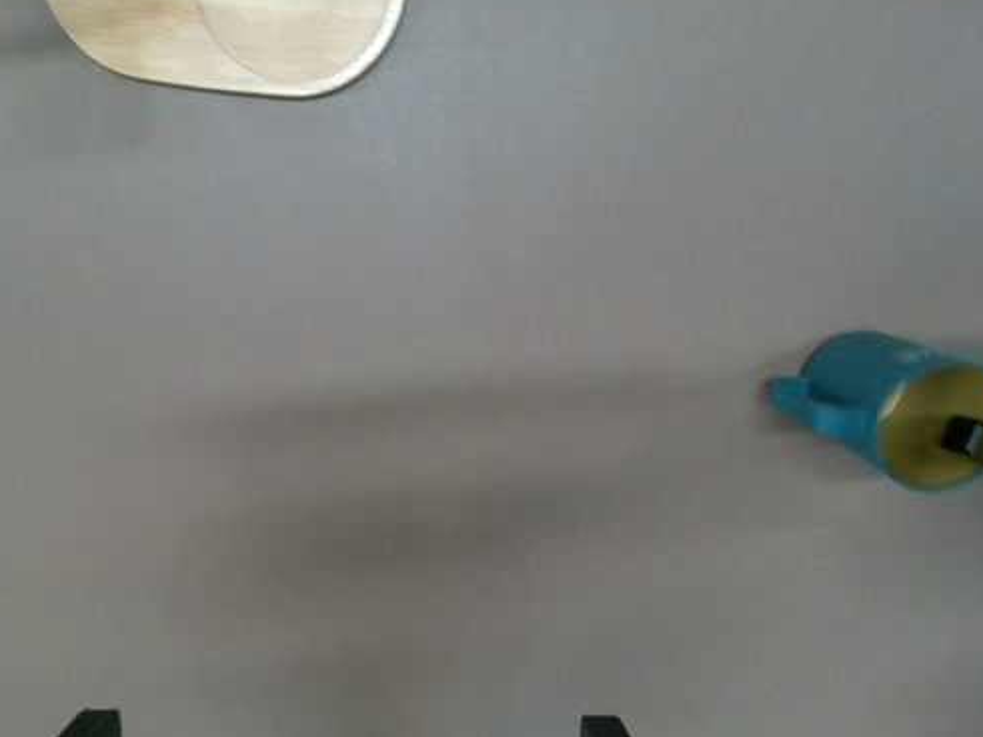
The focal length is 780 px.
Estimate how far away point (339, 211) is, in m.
0.50
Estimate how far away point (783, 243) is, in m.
0.50
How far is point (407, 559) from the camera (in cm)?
56.9
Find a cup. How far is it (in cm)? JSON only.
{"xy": [883, 395], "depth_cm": 44.3}
